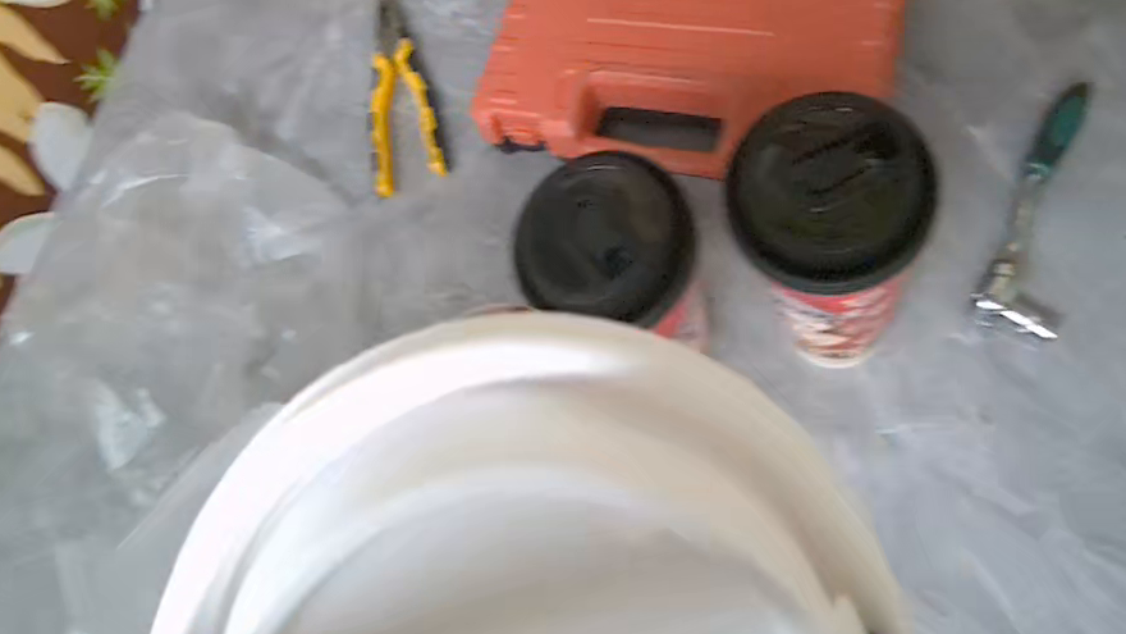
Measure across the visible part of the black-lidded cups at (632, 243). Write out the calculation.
Actual span ≈ 8.5 cm
Opposite edges: (520, 215), (697, 259)
Apparent span = √((697 − 520)² + (259 − 215)²) = 182 px
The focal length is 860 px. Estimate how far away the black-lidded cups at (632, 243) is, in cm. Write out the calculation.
Distance from the camera = focal length × actual span ÷ apparent span = 860 × 8.5 ÷ 182 = 40.2 cm
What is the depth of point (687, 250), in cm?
38.6
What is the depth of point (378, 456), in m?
0.089
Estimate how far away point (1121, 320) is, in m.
0.469
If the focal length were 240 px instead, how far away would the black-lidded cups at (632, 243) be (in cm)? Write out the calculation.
Distance from the camera = focal length × actual span ÷ apparent span = 240 × 8.5 ÷ 182 = 11.2 cm
